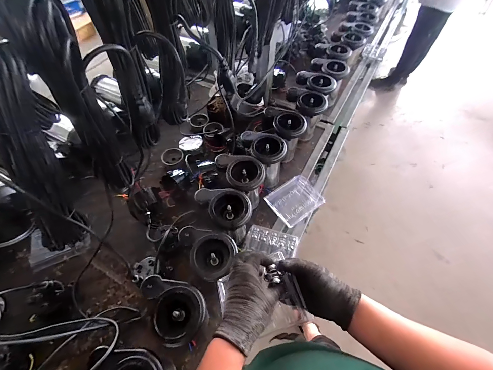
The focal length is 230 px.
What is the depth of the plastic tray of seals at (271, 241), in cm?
76.3
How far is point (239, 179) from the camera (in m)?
0.728
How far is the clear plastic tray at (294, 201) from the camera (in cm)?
85.5
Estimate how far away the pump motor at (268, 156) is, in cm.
84.8
